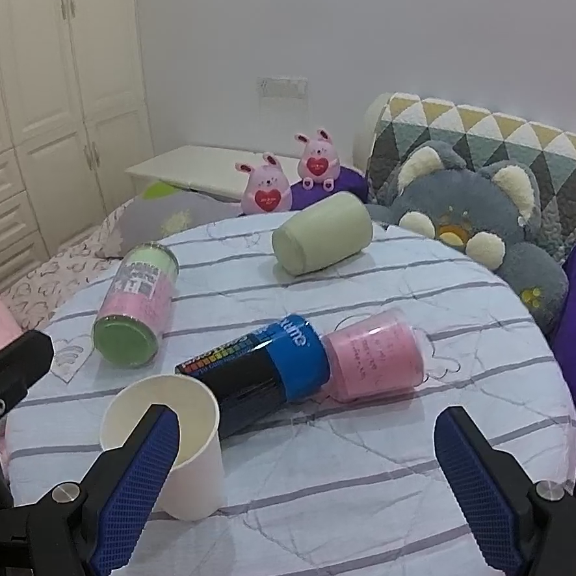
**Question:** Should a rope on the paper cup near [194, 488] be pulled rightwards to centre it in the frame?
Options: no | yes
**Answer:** yes

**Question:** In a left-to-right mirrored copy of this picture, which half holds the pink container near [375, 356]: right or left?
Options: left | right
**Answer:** left

